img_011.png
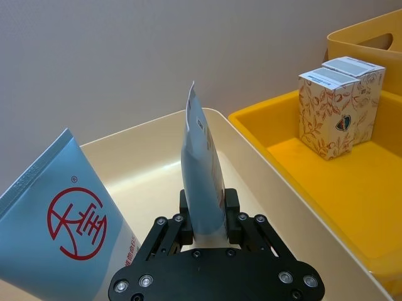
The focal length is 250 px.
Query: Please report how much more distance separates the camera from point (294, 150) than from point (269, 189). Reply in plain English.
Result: About 4.4 inches.
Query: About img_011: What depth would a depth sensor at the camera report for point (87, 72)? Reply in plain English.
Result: Depth: 12.1 inches.
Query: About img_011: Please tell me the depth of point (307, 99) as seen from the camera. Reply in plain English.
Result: 12.0 inches, roughly.
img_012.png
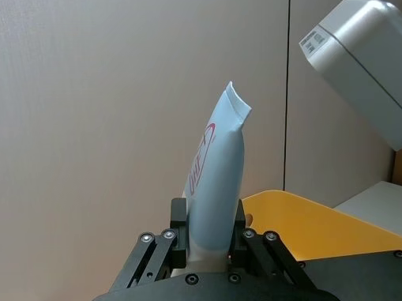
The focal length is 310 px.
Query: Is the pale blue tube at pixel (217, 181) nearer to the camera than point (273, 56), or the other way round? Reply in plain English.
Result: Going with the pale blue tube at pixel (217, 181).
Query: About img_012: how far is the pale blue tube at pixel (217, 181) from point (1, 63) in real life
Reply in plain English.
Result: Approximately 10.5 inches.
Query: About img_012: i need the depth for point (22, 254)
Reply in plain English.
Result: It's about 13.4 inches away.
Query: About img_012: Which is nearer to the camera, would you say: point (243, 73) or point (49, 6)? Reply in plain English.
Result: Point (49, 6) sits closer.
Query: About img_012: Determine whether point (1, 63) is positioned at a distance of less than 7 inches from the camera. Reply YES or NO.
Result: NO
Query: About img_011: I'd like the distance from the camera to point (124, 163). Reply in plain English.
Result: 14.7 inches, roughly.
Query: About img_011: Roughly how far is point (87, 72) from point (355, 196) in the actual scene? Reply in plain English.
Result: Roughly 13.6 inches in a straight line.
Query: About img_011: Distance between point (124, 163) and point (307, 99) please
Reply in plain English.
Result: That's roughly 10.6 inches.
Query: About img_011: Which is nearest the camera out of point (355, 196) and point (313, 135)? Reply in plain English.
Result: Point (355, 196) is closer to the camera.
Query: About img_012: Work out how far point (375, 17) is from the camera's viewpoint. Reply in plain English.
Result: The camera is 3.2 inches from point (375, 17).
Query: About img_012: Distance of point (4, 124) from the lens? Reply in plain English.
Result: Somewhere near 12.0 inches.
